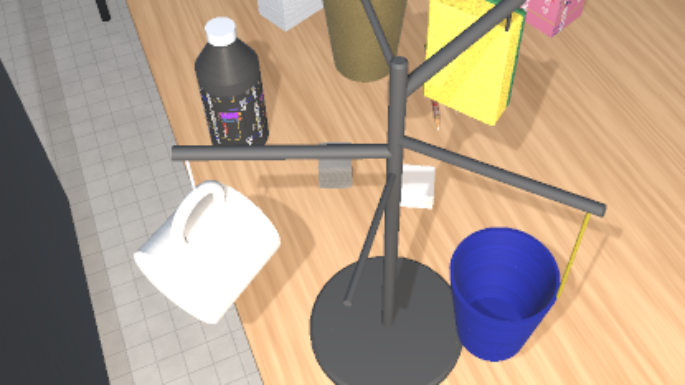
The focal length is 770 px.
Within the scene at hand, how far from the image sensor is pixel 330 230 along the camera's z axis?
82.5 cm

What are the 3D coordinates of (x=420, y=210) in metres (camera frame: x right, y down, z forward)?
(0.085, 0.019, 0.836)

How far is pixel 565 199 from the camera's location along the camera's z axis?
0.46m

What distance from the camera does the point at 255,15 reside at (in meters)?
1.03

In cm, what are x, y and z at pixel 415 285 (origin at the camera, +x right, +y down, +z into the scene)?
(7.2, 9.0, 76.7)

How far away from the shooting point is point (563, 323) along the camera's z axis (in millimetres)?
753

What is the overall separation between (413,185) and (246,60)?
221mm

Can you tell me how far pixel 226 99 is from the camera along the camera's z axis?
81.0 centimetres

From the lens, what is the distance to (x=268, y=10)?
3.321ft

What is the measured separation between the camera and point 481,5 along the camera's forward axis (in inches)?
21.35

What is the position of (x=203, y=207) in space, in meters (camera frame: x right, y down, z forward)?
(-0.107, 0.010, 0.610)

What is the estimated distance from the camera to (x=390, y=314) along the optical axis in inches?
28.45

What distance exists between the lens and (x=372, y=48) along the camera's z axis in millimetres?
549
